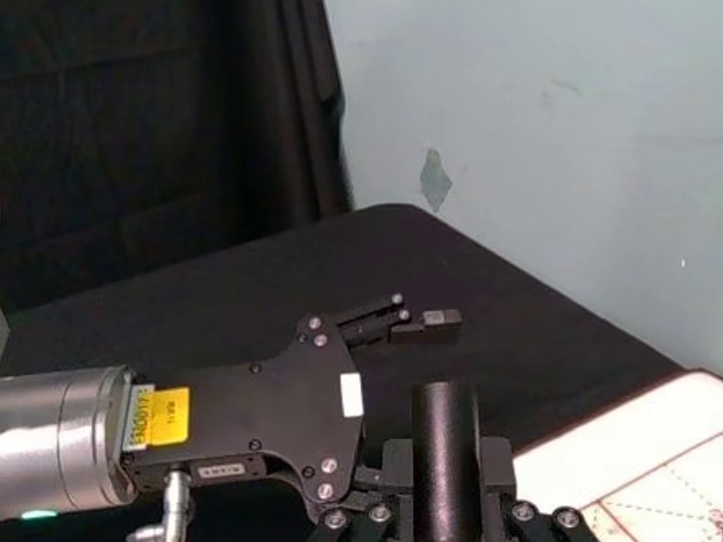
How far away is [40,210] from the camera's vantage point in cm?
83.6

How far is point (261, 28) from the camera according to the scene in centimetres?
80.6

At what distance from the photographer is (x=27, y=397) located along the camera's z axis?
250 millimetres

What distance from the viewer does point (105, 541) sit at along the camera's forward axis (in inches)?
15.17

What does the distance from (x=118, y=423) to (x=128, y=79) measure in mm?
685

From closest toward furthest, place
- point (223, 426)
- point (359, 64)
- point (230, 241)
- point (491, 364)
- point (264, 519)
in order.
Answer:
point (223, 426) < point (264, 519) < point (491, 364) < point (359, 64) < point (230, 241)

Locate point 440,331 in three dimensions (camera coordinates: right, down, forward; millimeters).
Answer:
(35, 27, 287)

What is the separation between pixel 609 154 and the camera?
460 mm

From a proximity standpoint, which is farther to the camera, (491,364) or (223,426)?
(491,364)

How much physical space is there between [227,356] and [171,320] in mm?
86

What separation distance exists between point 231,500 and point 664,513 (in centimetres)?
24.9

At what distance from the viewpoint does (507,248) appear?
61.3 centimetres

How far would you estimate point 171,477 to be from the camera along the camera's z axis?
0.248m

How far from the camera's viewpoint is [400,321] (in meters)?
0.282

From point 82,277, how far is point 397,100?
487 millimetres

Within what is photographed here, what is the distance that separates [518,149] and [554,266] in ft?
0.351

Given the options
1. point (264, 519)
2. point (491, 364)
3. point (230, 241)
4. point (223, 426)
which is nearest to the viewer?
point (223, 426)

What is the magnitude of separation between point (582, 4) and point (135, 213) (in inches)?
25.76

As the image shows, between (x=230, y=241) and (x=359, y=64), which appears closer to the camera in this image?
(x=359, y=64)

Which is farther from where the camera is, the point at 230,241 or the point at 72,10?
the point at 230,241

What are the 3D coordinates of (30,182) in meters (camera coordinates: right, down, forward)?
(-0.404, -0.109, 0.820)

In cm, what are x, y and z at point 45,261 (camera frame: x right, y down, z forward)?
(-40.3, -1.3, 86.0)

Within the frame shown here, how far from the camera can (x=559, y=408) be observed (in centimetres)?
42.5
